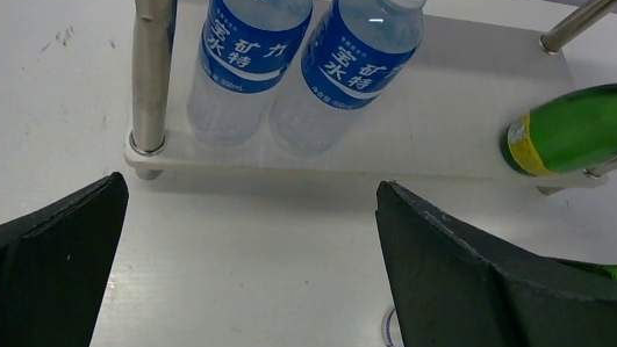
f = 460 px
- forward gap from the fingertips along the tool axis to the green-capped bottle at (583, 129): 17.0 centimeters
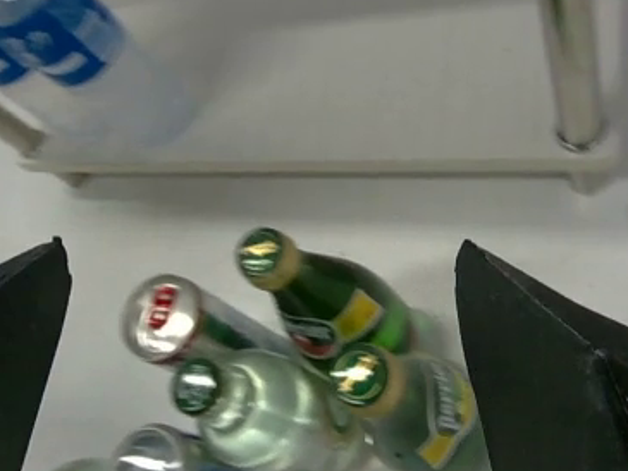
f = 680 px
- forward gap from the fingertips along the tool axis to the green-capped bottle at (415, 404): 3.1 centimeters
